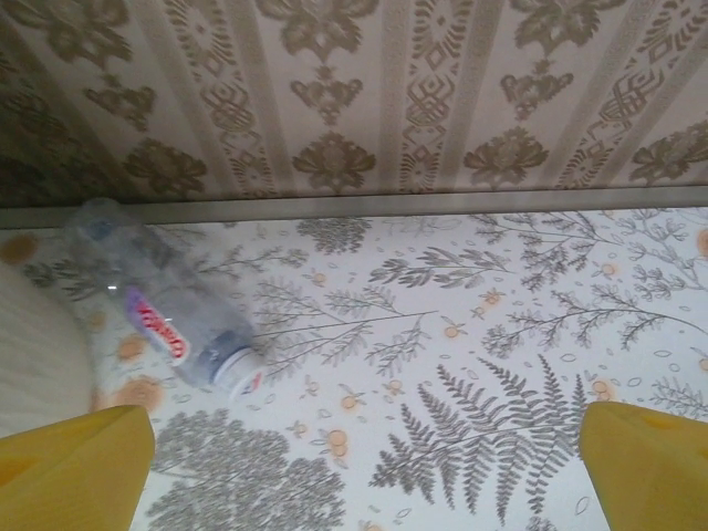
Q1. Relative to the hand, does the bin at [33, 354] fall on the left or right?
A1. left

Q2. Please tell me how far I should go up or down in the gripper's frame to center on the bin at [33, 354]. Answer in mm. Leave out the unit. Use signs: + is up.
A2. -78

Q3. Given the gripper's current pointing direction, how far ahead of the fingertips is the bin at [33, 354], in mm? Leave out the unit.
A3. 125

